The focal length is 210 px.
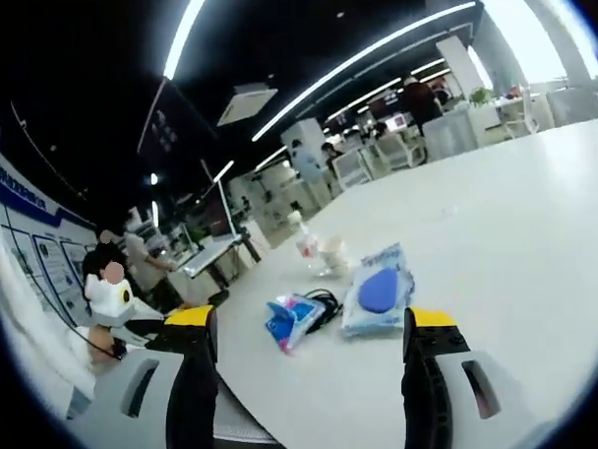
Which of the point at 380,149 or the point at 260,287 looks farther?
the point at 380,149

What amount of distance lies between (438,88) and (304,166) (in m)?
4.325

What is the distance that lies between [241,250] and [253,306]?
5.841 ft

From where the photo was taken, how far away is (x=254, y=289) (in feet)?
2.147

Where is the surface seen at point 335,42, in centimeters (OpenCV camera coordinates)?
(62.3, -321.2, 259.3)

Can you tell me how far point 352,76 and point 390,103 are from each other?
2268 millimetres

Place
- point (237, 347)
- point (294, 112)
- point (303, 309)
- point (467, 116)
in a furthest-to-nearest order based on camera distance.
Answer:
point (294, 112) > point (467, 116) > point (237, 347) > point (303, 309)

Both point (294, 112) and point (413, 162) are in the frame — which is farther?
point (294, 112)

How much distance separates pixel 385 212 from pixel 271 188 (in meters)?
4.852

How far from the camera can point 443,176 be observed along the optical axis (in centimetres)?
66.4

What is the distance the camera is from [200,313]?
10.0 centimetres

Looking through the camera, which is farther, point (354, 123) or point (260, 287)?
point (354, 123)

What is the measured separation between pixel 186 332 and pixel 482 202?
2.005ft

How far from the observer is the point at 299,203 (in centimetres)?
518.8

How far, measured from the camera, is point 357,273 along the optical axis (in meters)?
0.437

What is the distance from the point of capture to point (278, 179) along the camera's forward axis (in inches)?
209.58

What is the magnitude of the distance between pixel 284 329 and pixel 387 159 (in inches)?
120.12

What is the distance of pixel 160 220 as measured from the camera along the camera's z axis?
4.047m

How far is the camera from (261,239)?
2444 millimetres

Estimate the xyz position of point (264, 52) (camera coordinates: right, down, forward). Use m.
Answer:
(-0.548, -2.519, 2.261)

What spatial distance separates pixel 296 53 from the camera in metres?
2.606

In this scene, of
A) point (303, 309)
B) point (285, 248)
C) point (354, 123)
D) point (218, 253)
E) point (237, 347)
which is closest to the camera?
point (303, 309)

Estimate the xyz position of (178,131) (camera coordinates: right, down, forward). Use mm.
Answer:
(-488, -365, 671)
